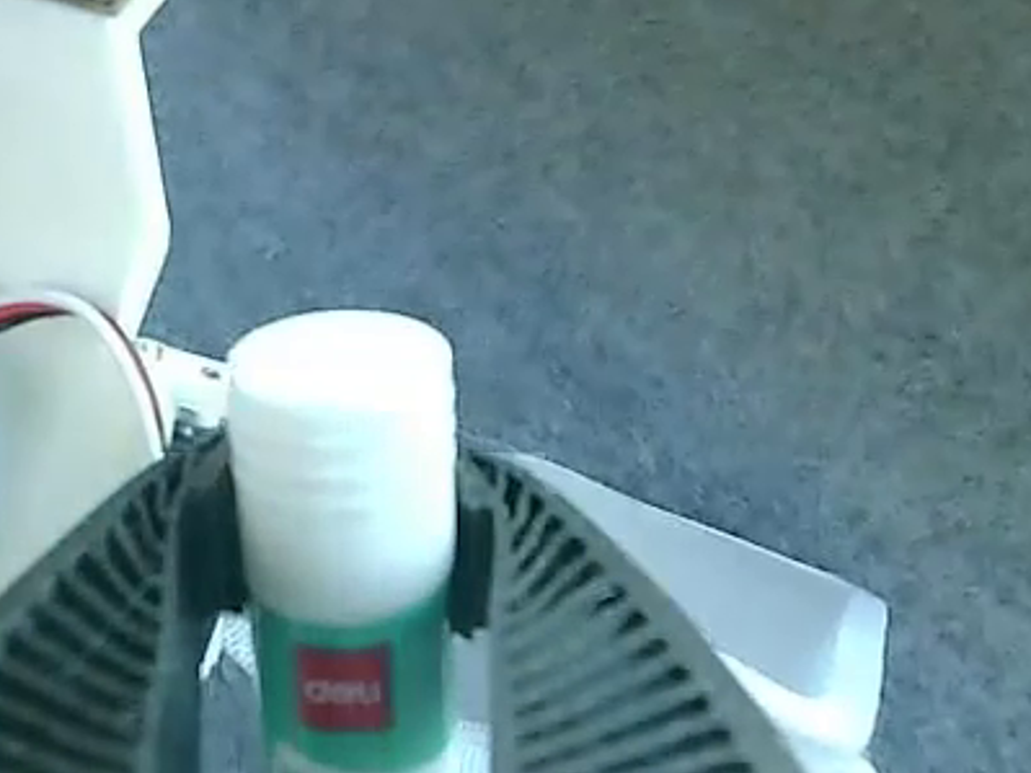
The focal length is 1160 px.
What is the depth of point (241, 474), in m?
0.115
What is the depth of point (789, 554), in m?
0.370
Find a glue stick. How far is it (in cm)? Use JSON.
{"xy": [342, 394], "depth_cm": 10.9}
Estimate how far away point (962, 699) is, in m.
0.335
